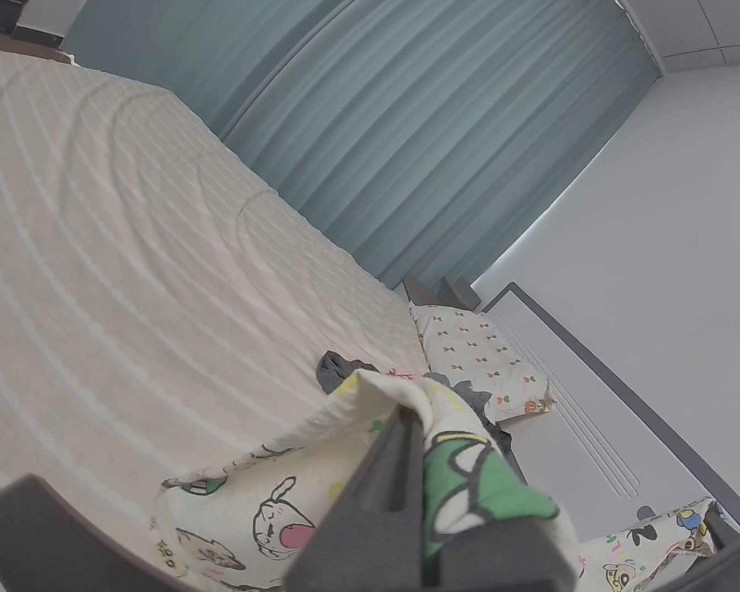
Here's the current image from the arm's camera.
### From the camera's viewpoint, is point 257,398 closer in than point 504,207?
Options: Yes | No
Yes

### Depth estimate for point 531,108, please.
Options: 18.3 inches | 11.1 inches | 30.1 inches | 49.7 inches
49.7 inches

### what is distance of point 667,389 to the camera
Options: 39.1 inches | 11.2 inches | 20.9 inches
20.9 inches

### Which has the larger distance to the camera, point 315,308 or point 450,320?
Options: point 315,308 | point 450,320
point 450,320

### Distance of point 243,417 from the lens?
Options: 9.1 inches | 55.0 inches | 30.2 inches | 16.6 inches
16.6 inches

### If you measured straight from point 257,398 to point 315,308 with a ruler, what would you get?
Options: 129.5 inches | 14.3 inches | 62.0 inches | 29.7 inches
14.3 inches

